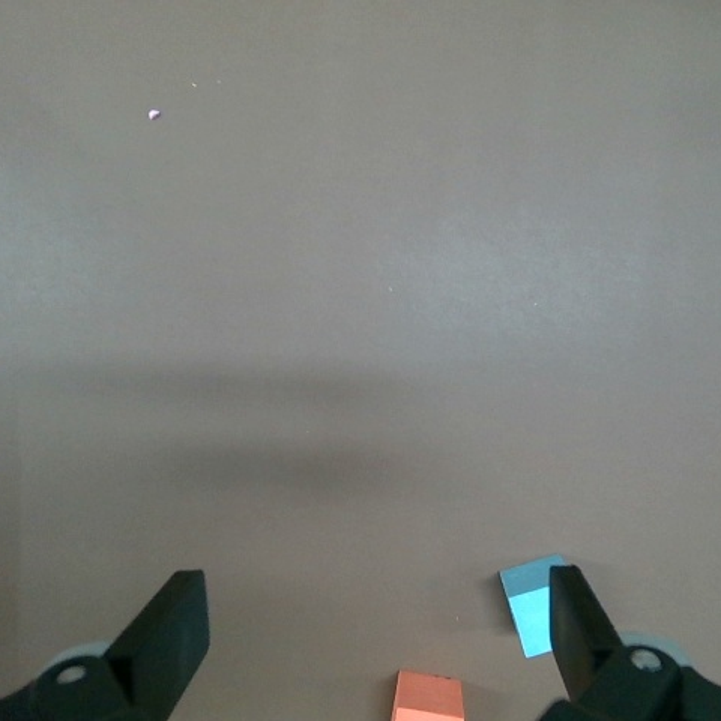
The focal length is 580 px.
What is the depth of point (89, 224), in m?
0.540
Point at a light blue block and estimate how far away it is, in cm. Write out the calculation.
Pixel: (529, 607)
Endpoints: (527, 592), (545, 652)
Span in the image = sqrt((545 - 527)**2 + (652 - 592)**2) = 63 px
Physical span ~ 5.6 cm
Depth = focal length * physical span / span in the image = 580 * 5.6 / 63 = 51.6 cm
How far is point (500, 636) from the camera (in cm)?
57.3
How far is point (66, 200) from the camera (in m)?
0.539
